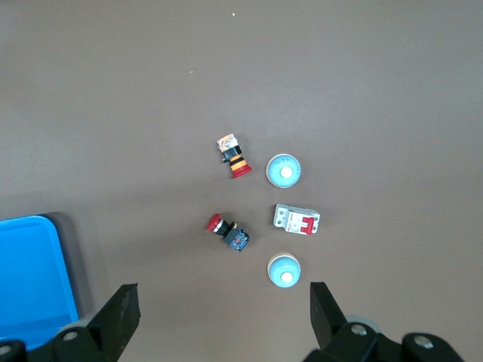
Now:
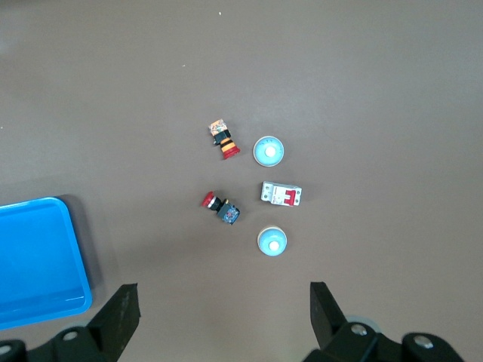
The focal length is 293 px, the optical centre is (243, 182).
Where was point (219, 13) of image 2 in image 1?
[233, 13]
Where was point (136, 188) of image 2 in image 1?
[133, 208]
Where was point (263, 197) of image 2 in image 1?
[277, 223]
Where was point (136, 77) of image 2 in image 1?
[137, 83]
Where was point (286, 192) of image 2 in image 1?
[303, 219]
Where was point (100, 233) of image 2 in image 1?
[92, 256]
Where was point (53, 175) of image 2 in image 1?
[41, 190]
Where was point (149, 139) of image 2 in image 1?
[149, 153]
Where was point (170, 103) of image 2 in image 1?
[175, 114]
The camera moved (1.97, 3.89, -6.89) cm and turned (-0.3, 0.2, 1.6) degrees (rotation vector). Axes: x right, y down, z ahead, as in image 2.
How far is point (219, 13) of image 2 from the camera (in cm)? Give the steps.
In image 1: (233, 13)
Lens distortion: small
Corrected for the turn = (233, 13) rotated by (0.3, -0.2, -1.6) degrees = (227, 11)
Disparity in x = 227 - 219 = 8 px, too small to triangulate
Estimated depth ≈ 58.9 cm
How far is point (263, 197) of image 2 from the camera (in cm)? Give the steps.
In image 1: (277, 223)
Lens distortion: small
Corrected for the turn = (277, 223) rotated by (0.3, -0.2, -1.6) degrees = (277, 220)
Disparity in y = 220 - 197 = 23 px
Pixels from centre = 220 - 182 = 38 px
Depth = (focal length × move down - pixels from centre × move ahead) / disparity = (293 × 3.89 - 38 × (-6.89)) / 23 = (1139.77 - (-261.82)) / 23 = 1401.59 / 23 = 60.9 cm
